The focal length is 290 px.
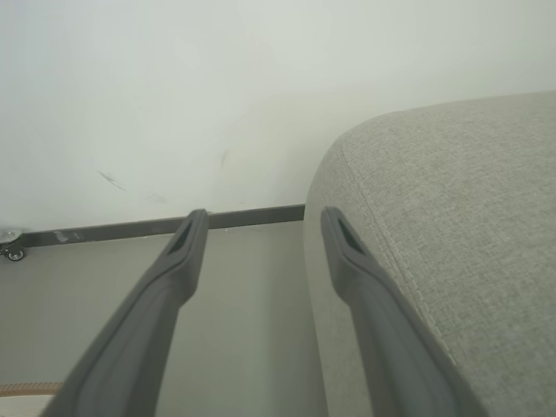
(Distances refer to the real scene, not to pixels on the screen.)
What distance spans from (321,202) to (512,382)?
0.21 meters

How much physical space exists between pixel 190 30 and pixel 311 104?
0.25m

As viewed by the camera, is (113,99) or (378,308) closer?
(378,308)

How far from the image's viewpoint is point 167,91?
1.748ft

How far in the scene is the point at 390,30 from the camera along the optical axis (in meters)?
0.50

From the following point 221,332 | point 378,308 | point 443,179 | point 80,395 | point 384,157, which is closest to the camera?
point 80,395

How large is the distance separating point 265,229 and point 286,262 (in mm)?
124

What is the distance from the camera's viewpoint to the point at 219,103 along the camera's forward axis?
0.55 m

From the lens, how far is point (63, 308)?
569 mm

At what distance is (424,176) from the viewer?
220mm

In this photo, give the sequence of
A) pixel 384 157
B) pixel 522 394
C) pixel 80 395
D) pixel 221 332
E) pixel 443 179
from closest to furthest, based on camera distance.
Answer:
pixel 80 395, pixel 522 394, pixel 443 179, pixel 384 157, pixel 221 332

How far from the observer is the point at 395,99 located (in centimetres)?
57.0

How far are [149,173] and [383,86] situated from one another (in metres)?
0.51

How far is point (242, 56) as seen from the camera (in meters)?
0.51

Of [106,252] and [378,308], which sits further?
[106,252]

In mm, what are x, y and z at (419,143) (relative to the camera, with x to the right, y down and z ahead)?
(117, -53, 252)

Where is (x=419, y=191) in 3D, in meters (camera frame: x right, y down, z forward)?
(0.099, -0.012, 0.212)

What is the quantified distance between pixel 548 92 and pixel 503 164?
7.40 inches

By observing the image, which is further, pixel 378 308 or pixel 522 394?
pixel 522 394

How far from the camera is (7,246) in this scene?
2.179 feet

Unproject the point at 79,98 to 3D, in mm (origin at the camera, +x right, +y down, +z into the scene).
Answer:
(-381, -212, 527)

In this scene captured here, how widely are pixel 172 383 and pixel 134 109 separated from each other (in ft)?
1.67

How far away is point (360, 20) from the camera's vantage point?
1.601 ft
